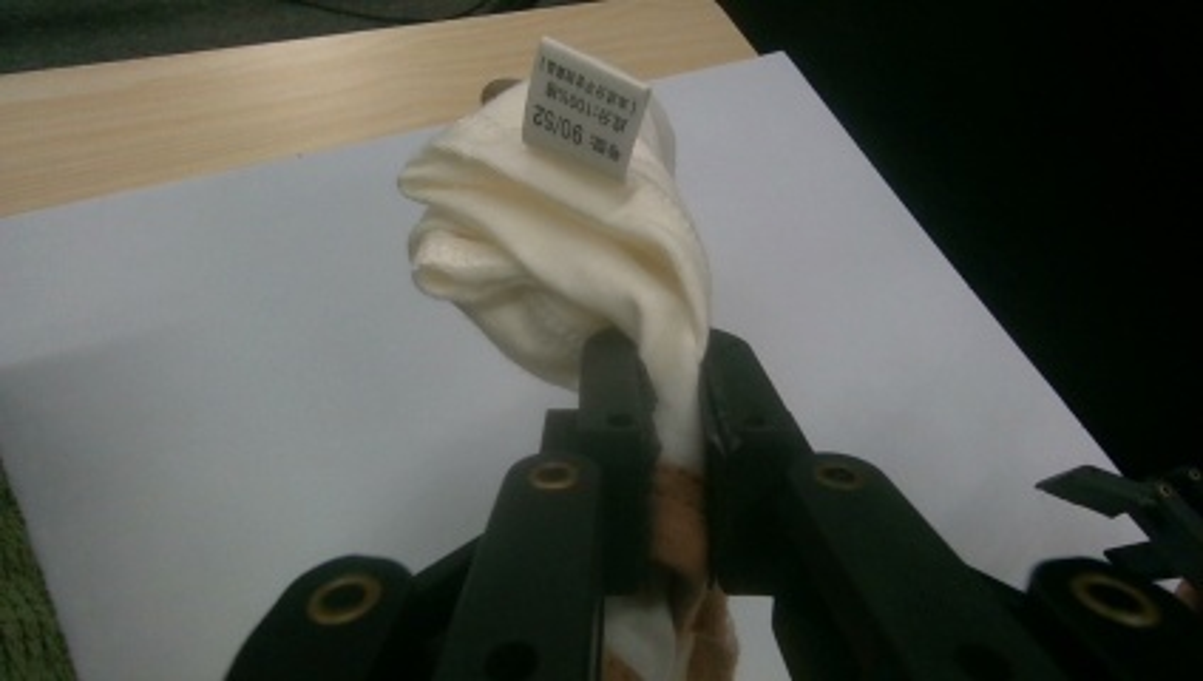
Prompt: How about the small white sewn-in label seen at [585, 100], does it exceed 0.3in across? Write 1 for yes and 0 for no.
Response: 1

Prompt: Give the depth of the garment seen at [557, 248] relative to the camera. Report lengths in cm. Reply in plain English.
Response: The distance from the camera to the garment seen at [557, 248] is 9.4cm.

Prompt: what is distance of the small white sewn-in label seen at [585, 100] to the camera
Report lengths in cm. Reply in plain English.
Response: The camera is separated from the small white sewn-in label seen at [585, 100] by 9.5cm.

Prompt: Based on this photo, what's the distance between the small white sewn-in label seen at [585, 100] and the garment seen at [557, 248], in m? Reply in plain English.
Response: The distance separating the small white sewn-in label seen at [585, 100] and the garment seen at [557, 248] is roughly 0.023m.

